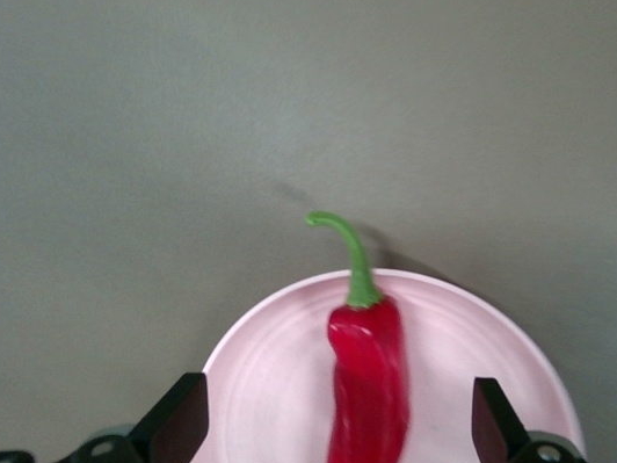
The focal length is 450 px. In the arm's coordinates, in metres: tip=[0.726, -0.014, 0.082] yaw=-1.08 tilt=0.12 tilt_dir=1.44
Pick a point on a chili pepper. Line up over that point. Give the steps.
Chili pepper: at (363, 328)
Where the gripper would land: (356, 364)
Error right in the image ≈ 0.004 m
Error up in the image ≈ 0.016 m
Image right, in the arm's axes = (cos(yaw), sin(yaw)) = (cos(-1.08), sin(-1.08)) = (0.471, -0.882)
Image up, in the arm's axes = (-sin(yaw), cos(yaw)) = (0.882, 0.471)
Move = error right × image right + error up × image up = 0.004 × (0.471, -0.882) + 0.016 × (0.882, 0.471) = (0.016, 0.004) m
New position = tip + move = (0.726, -0.014) + (0.016, 0.004) = (0.742, -0.010) m
Distance to move = √(0.016² + 0.004²) = 0.016 m
Lined up before moving (within 0.02 m)? 0.016 < 0.02, so yes
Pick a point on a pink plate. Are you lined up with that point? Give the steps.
Pink plate: at (261, 456)
Where the gripper would land: (356, 364)
Error right in the image ≈ -0.059 m
Error up in the image ≈ -0.064 m
Image right, in the arm's axes = (cos(yaw), sin(yaw)) = (cos(-1.08), sin(-1.08)) = (0.471, -0.882)
Image up, in the arm's axes = (-sin(yaw), cos(yaw)) = (0.882, 0.471)
Move = error right × image right + error up × image up = -0.059 × (0.471, -0.882) + (-0.064) × (0.882, 0.471) = (-0.084, 0.022) m
New position = tip + move = (0.726, -0.014) + (-0.084, 0.022) = (0.642, 0.008) m
Distance to move = √((-0.084)² + 0.022²) = 0.087 m
Lined up (within 0.02 m)? 0.087 ≥ 0.02, so no
